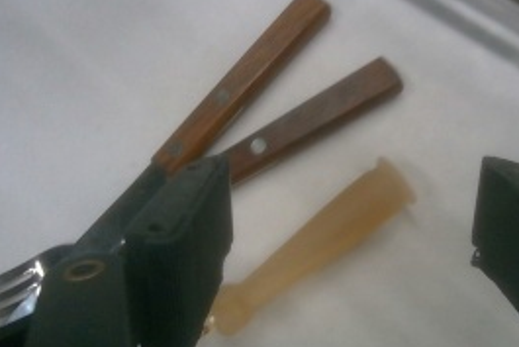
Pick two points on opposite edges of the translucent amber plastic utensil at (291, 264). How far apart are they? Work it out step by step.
True span ≈ 8.0 cm
Opposite edges: (214, 328), (401, 176)
Apparent span = √((401 − 214)² + (328 − 176)²) = 241 px
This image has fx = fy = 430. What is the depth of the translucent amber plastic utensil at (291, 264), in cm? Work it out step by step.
Distance = focal length × true span / apparent span = 430 × 8.0 / 241 = 14.3 cm
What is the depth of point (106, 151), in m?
0.182
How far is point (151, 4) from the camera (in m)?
0.204
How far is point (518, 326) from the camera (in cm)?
14.4
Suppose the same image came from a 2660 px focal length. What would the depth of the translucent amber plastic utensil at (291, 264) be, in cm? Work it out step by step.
Distance = focal length × true span / apparent span = 2660 × 8.0 / 241 = 88.3 cm
